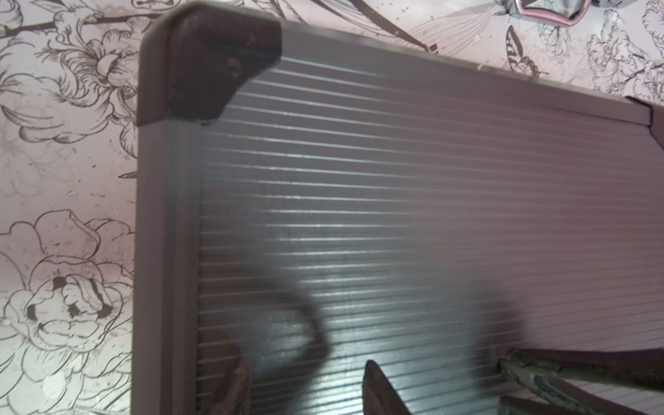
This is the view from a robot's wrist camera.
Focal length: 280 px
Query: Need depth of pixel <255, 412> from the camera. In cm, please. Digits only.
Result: 9.5
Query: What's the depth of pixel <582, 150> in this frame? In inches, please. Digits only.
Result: 6.8
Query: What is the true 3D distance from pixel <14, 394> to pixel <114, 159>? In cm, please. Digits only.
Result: 13.2
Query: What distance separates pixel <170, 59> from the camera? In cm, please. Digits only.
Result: 9.0
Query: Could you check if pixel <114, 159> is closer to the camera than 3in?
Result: nope
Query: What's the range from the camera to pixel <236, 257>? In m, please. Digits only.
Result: 0.097
